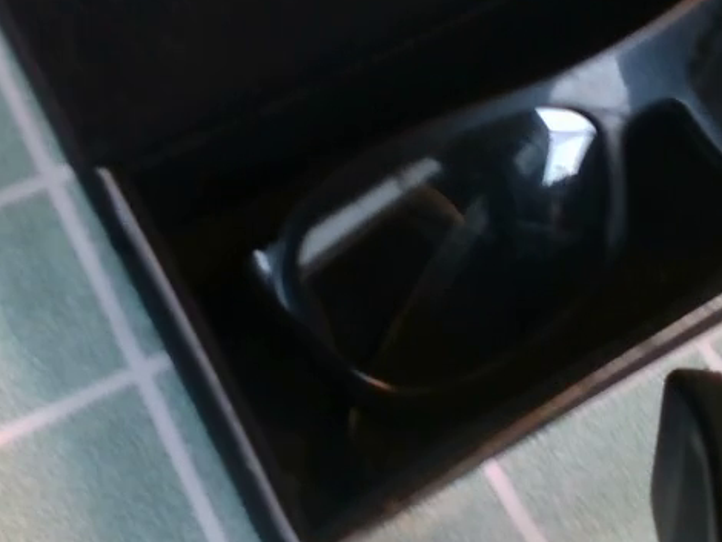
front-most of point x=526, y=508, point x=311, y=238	point x=311, y=238
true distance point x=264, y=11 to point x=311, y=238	37 mm
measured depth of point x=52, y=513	168 mm
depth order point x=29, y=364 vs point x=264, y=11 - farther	point x=29, y=364
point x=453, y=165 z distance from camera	153 mm
